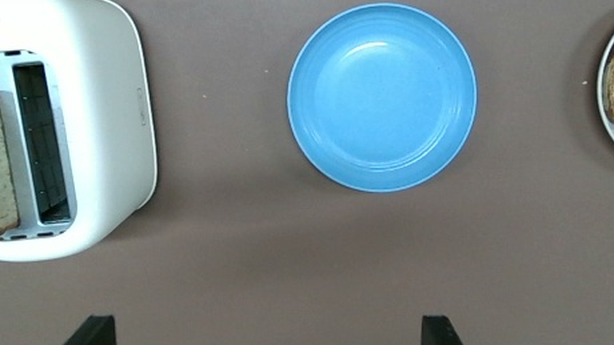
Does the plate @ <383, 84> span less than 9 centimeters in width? No
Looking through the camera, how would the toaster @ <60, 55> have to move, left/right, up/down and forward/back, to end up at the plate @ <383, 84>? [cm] 27.2 right, 0.8 down, 16.2 forward
